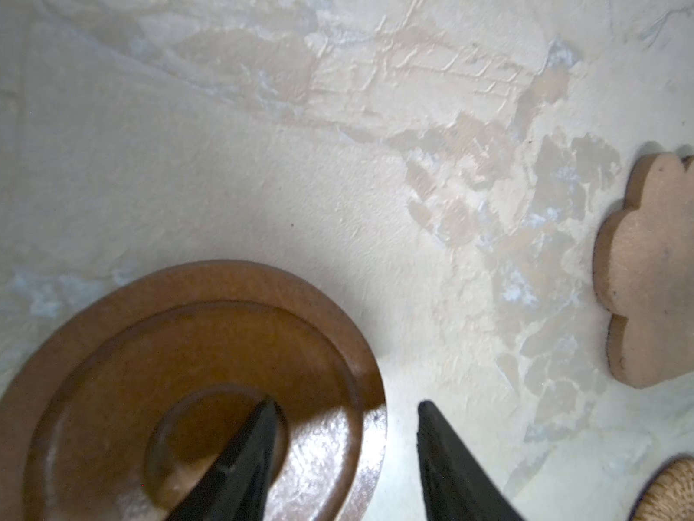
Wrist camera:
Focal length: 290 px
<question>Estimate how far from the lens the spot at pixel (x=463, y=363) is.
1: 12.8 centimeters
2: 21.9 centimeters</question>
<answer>1</answer>
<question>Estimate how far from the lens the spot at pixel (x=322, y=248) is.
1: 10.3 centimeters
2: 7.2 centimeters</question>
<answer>1</answer>
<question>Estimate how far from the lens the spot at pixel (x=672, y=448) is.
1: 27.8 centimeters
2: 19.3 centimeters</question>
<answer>2</answer>
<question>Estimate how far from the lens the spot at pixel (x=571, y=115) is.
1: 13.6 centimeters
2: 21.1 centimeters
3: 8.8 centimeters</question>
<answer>1</answer>
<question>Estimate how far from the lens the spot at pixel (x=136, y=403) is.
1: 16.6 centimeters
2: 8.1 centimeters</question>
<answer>2</answer>
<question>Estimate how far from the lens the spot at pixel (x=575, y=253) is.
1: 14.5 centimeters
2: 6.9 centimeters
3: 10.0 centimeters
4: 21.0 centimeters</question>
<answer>1</answer>
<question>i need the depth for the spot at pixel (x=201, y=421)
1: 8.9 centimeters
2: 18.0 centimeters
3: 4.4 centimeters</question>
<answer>1</answer>
